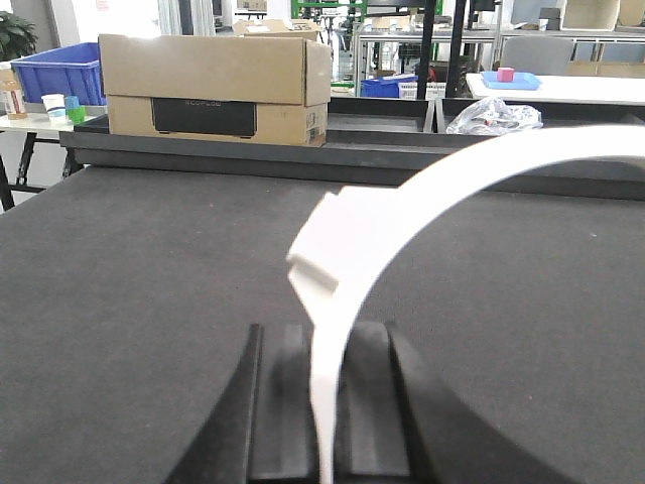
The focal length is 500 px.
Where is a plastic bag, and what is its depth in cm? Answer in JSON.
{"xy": [490, 116], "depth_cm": 166.0}
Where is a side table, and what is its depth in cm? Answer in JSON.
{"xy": [45, 116], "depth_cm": 175.5}
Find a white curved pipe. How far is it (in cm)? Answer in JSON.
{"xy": [403, 207], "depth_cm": 10.0}
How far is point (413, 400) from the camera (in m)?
0.082
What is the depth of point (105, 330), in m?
0.632
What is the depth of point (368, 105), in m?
1.848
